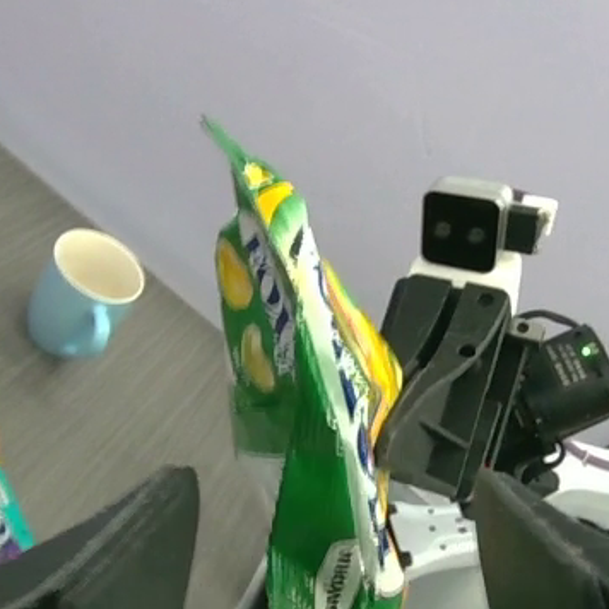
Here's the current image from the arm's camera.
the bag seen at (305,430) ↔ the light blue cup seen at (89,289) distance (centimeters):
54.0
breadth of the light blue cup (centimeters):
7.6
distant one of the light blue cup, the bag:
light blue cup
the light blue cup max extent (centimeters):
12.0
